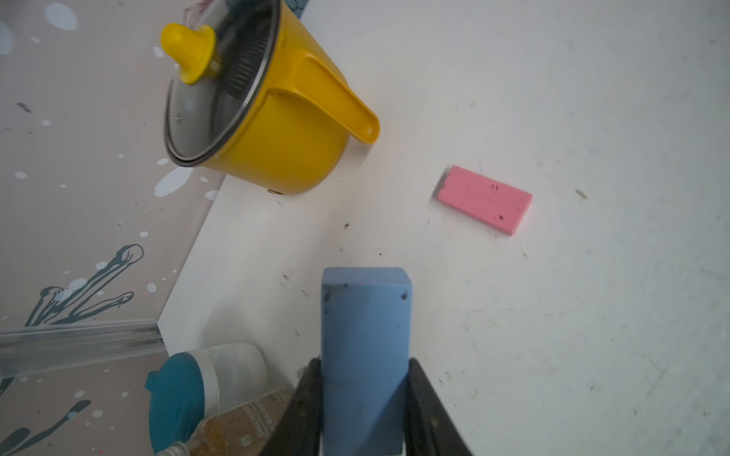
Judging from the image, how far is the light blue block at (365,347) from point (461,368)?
14.6 cm
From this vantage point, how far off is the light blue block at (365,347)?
8.0 cm
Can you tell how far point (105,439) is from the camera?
33.4 cm
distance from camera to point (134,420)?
36.6 cm
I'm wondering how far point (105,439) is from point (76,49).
45.1 cm
